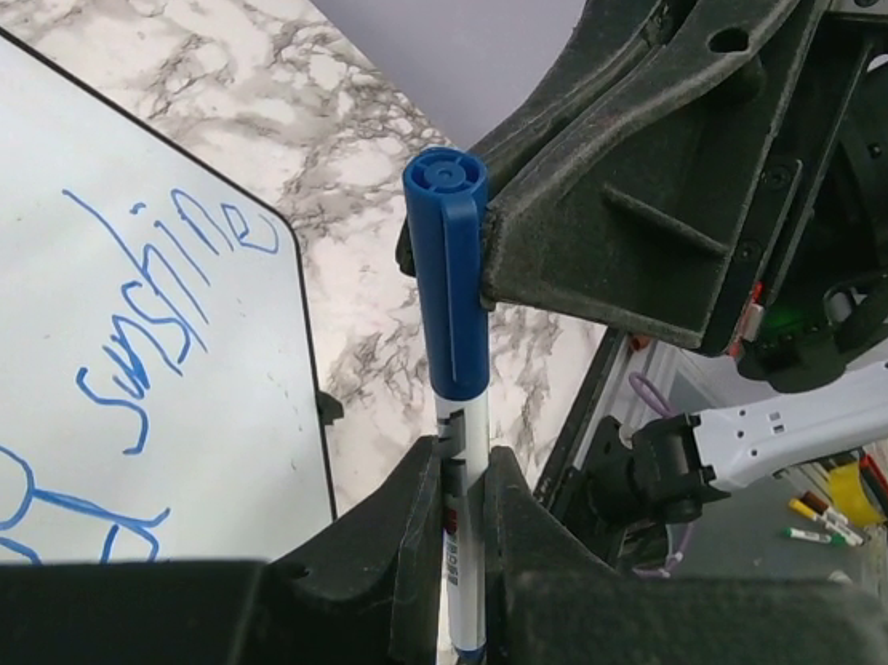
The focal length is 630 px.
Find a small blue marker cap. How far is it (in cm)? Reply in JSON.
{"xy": [445, 178], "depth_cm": 9.6}
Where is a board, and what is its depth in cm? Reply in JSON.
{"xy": [148, 429], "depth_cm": 32.7}
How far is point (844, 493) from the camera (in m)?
0.925
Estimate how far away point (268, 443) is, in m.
0.407
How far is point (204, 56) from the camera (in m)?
0.584
